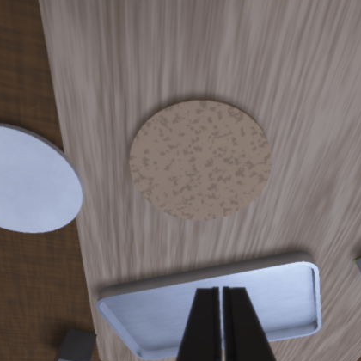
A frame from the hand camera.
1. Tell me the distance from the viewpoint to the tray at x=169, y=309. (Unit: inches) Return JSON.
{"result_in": 11.5}
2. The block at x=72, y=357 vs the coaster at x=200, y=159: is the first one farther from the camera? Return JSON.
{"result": true}
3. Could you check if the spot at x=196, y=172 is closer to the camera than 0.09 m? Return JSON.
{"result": false}
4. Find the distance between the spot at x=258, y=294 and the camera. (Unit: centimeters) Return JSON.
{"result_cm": 27.6}
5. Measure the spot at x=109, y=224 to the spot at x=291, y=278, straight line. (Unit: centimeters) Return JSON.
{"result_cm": 16.2}
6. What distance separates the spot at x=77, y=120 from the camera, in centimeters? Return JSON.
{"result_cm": 18.7}
